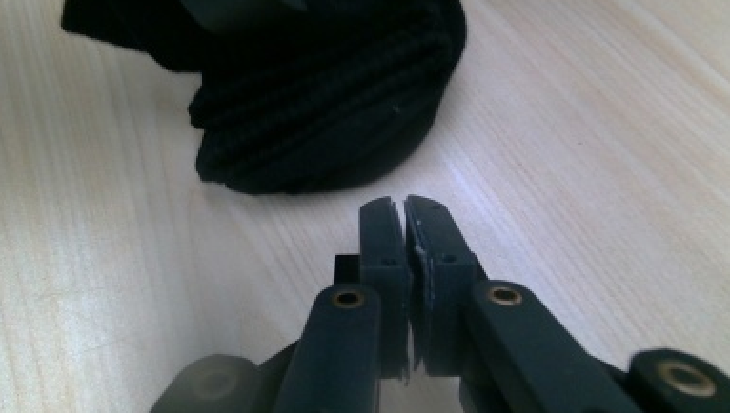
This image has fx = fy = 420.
Q1. From the viewpoint of this shot, is the point at <170, 118> under 10 inches away? Reply YES or NO.
A1. YES.

Q2. Is the point at <681, 221> less than 2 inches out from the lens? Reply YES or NO.
A2. NO.

Q3. How far is it from the point at <466, 278> over to the point at <126, 168>? Report lengths in inches. Leave out the unit.
A3. 4.7

Q4. Looking at this photo, is the point at <126, 168> farther from the camera than the point at <237, 347>? Reply YES or NO.
A4. YES.

